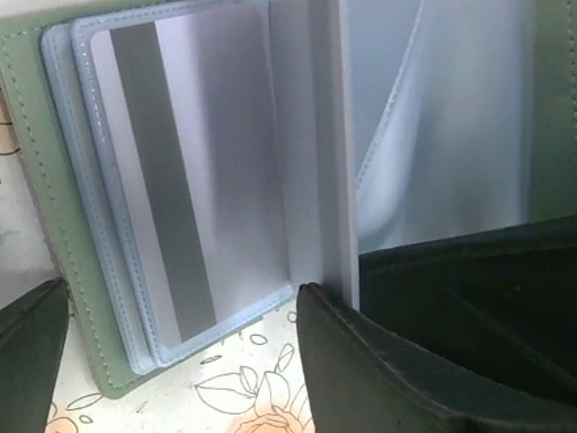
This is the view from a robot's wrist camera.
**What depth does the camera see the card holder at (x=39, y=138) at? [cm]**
approximately 13.3 centimetres

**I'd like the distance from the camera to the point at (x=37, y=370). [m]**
approximately 0.113 metres

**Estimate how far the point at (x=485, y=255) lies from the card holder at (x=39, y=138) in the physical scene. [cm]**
approximately 10.9 centimetres

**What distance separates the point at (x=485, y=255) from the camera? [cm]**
approximately 13.6 centimetres

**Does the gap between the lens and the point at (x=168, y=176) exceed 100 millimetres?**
yes

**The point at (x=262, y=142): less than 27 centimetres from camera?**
yes

